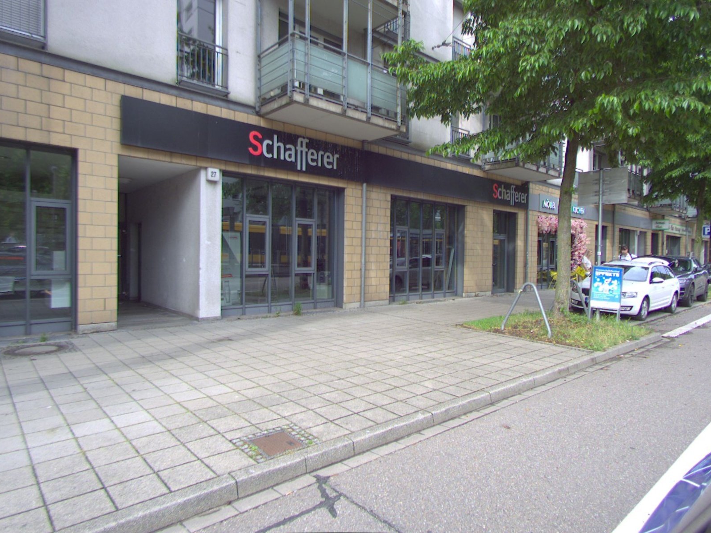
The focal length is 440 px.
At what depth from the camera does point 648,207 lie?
90.5 ft

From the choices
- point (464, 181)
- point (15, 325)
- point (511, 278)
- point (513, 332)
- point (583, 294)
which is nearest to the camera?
point (15, 325)

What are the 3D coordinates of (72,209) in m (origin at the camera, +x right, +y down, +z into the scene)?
(-4.84, -0.93, 7.36)

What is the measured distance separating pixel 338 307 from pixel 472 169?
22.4 feet

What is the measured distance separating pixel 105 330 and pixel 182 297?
82.5 inches

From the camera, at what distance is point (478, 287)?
15.2 metres

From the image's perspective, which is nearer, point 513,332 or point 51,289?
point 51,289

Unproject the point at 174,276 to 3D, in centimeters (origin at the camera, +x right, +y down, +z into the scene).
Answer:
(-404, 20, 970)

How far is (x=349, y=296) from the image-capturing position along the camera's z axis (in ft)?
36.8

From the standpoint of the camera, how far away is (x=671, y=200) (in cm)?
2717

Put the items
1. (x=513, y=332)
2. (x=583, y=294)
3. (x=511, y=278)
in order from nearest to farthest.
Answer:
(x=513, y=332) → (x=583, y=294) → (x=511, y=278)

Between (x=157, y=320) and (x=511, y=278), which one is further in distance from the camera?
(x=511, y=278)

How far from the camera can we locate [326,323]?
877 centimetres

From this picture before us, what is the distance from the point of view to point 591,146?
9790mm

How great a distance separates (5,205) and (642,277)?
15.5 m

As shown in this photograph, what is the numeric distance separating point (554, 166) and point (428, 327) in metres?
10.3

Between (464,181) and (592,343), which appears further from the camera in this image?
(464,181)

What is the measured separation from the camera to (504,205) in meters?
16.2

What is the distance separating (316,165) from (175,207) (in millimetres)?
3308

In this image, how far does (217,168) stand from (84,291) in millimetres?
3248

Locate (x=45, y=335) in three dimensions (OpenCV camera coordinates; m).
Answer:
(-5.04, 1.07, 7.00)

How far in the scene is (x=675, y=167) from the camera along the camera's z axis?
19.9m

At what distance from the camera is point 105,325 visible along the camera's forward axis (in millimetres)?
7433
